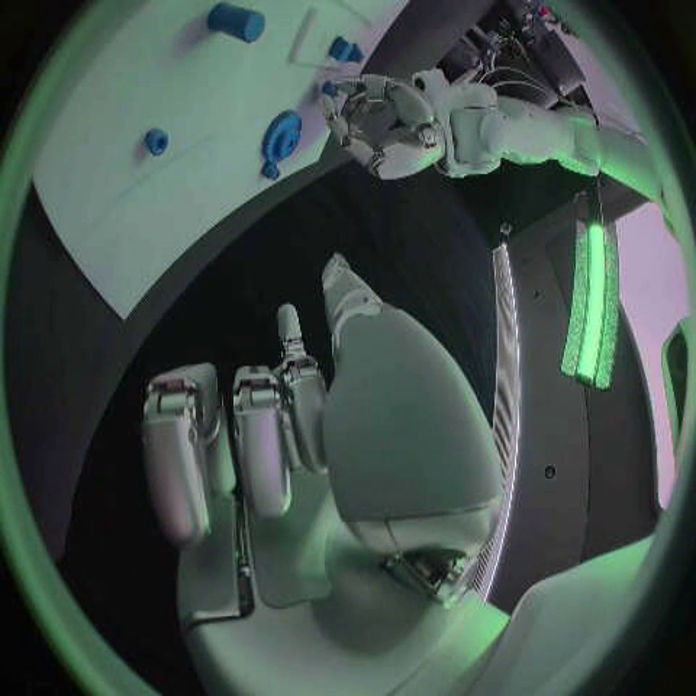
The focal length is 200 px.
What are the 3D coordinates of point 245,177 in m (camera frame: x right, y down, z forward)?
(-0.125, -0.176, 0.197)

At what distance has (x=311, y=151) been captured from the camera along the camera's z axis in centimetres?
28.0

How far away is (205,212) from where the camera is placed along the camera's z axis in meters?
0.17

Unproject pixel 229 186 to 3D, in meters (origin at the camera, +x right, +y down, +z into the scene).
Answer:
(-0.137, -0.157, 0.182)

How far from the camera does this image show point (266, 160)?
20.3 centimetres

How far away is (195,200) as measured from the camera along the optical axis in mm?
148

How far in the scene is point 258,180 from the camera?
224mm

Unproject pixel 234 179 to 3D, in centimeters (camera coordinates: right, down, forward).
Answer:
(-13.1, -16.3, 18.0)

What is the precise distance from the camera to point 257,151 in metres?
0.18

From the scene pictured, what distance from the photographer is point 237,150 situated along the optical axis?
0.15 metres

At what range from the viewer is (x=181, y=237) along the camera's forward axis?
16.2 cm

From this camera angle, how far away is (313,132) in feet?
0.78
